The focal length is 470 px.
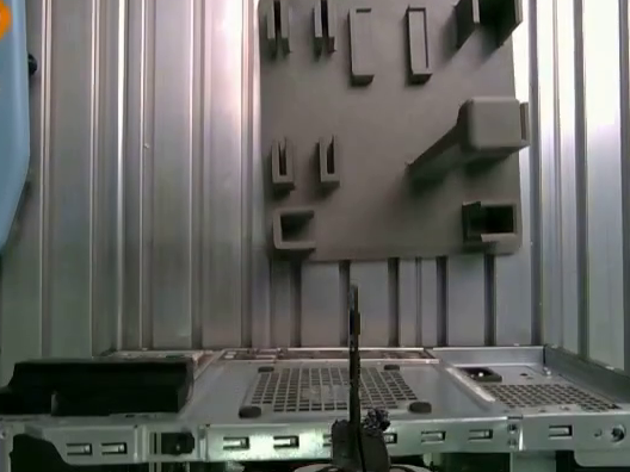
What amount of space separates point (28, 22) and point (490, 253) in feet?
1.36

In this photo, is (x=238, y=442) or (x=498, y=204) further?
(x=498, y=204)

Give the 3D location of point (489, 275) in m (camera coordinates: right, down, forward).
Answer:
(0.144, 0.033, 0.386)

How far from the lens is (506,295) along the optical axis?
1.257 feet

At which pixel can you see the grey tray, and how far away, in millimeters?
[388,135], 381 millimeters

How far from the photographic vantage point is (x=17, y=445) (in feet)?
0.70

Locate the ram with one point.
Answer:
(356, 348)

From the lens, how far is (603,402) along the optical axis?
24.0cm

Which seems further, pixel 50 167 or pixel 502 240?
pixel 50 167

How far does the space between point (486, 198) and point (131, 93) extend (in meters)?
0.30

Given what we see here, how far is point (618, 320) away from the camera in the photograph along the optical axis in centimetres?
38.4

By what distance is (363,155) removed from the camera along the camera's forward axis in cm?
38.0

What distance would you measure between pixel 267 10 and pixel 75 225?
0.23m

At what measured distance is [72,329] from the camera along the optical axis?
0.37 m

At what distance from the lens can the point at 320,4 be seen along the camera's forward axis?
14.23 inches

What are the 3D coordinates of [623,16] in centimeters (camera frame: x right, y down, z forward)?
(26.2, -18.7, 39.7)

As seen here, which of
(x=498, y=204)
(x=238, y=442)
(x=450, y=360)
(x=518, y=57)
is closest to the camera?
(x=238, y=442)

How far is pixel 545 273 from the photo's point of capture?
38.4 centimetres

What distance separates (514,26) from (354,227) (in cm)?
19.5
